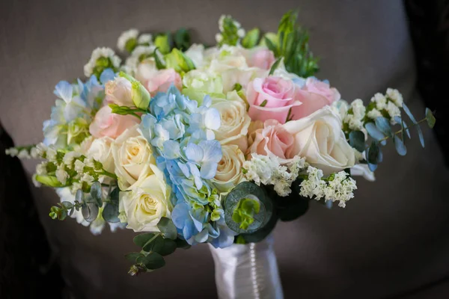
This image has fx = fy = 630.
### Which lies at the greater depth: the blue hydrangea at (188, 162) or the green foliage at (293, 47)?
The green foliage is further.

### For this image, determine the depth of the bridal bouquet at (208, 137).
The depth is 51.1 centimetres.

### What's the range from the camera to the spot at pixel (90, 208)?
It's roughly 53.7 centimetres from the lens.

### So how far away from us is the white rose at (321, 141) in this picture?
It's about 52.9 centimetres away.

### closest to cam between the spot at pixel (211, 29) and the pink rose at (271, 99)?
The closer one is the pink rose at (271, 99).

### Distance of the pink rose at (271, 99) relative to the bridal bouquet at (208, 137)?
Estimated: 6.9 centimetres.

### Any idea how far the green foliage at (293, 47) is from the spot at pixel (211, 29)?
Around 13.5 centimetres.

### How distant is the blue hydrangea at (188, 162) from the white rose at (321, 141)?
The distance is about 11.6 centimetres.

